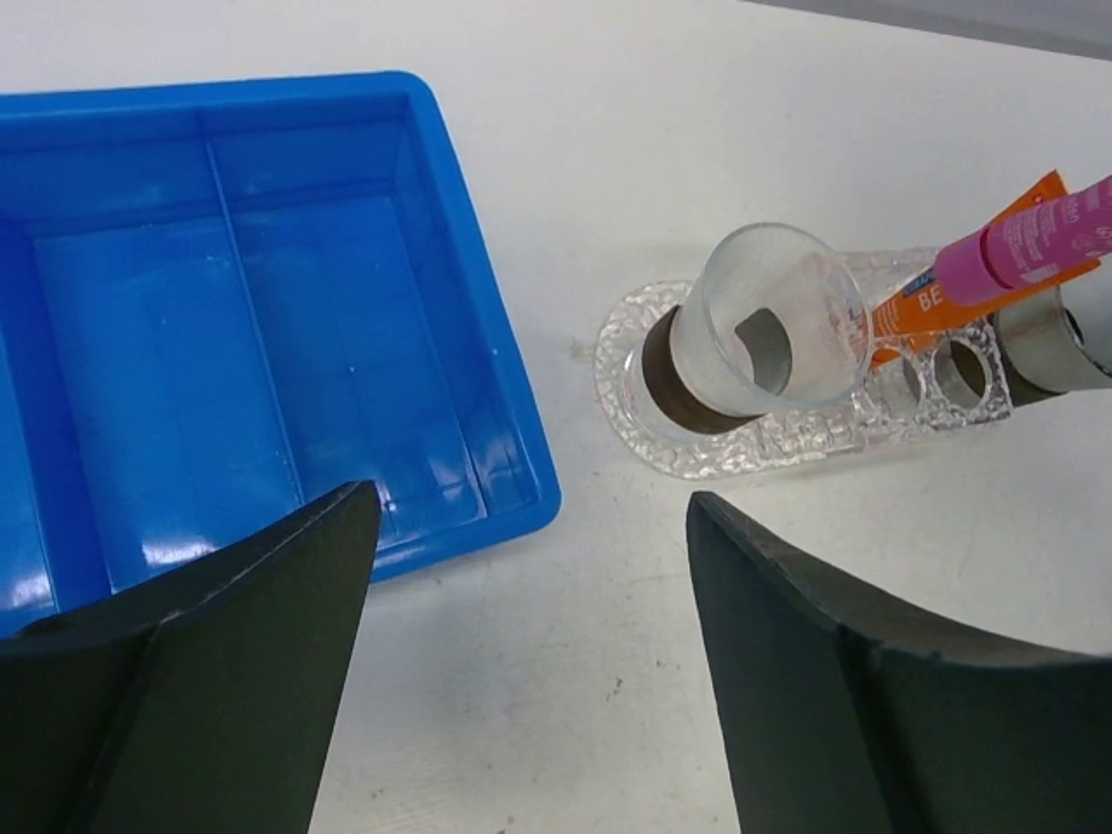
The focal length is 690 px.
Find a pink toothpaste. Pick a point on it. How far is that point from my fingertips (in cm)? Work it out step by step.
Where the fingertips would meet: at (529, 503), depth: about 14.9 cm
Pink toothpaste: at (1017, 252), depth: about 26.3 cm
Ahead = object depth - fingertip depth = 26.3 - 14.9 = 11.4 cm
Right of the fingertips: about 18.6 cm
Down from the fingertips: about -8.4 cm
Total distance = sqrt(ahead^2 + right^2 + down^2) = sqrt(11.4^2 + 18.6^2 + (-8.4)^2) = 23.4 cm
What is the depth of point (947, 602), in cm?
41.0
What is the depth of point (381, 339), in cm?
33.9
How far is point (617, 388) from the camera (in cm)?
37.5
